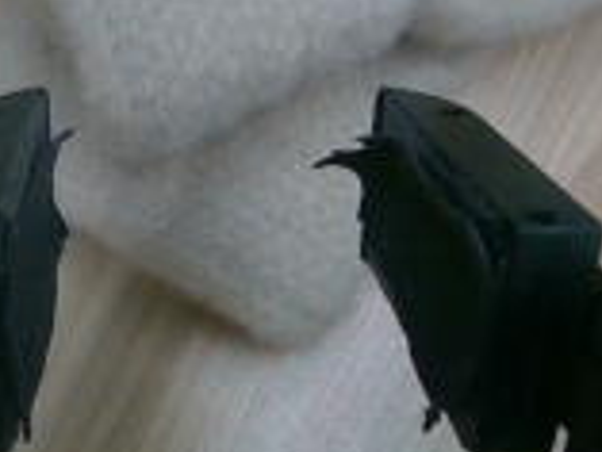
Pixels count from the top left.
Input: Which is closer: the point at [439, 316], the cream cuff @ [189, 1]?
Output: Going with the point at [439, 316].
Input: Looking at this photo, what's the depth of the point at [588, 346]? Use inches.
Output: Roughly 3.2 inches from the viewpoint.
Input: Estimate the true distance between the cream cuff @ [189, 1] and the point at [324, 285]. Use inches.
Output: Just about 2.0 inches.
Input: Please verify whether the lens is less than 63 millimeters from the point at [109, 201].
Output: nope
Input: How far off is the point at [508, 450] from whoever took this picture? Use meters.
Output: Depth: 0.088 meters.
